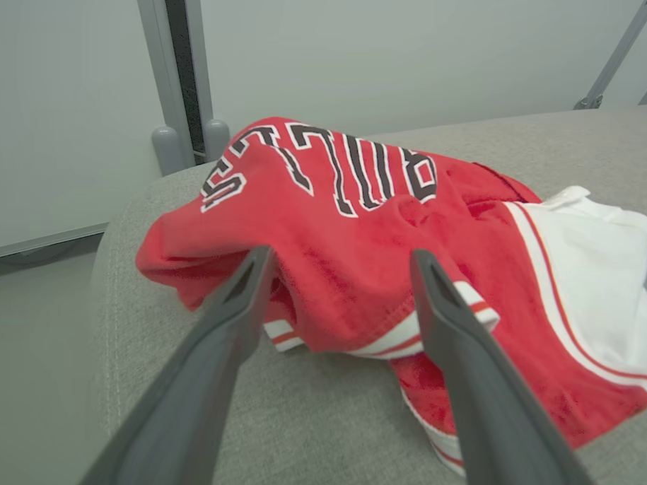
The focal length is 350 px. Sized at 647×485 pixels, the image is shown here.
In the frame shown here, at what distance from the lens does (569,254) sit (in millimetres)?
184

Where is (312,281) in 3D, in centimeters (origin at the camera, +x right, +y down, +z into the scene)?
(-0.4, 1.4, 12.1)

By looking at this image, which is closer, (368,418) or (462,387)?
(462,387)

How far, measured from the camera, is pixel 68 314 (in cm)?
57.7

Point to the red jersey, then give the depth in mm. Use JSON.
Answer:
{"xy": [375, 222], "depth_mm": 155}

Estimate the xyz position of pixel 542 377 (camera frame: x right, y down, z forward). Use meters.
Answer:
(0.094, 0.058, 0.142)

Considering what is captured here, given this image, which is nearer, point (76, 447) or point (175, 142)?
point (76, 447)

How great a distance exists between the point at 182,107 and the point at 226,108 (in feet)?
0.22

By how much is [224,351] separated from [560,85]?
44.35 inches

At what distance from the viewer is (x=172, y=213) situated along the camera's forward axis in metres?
0.16

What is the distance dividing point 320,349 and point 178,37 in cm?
50.6

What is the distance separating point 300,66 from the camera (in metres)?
0.56

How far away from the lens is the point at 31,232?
567mm

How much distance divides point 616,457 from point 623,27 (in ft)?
3.72

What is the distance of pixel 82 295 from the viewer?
60.3 centimetres

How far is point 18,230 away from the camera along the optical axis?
0.56 meters

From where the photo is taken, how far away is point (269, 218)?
12.9cm

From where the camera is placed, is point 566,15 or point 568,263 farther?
point 566,15
